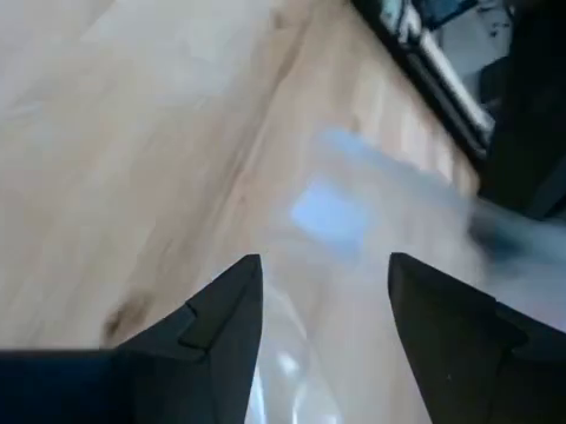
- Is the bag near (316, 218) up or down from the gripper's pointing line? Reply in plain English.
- Move down.
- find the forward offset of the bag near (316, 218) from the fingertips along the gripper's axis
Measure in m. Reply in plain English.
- 0.20 meters or so.
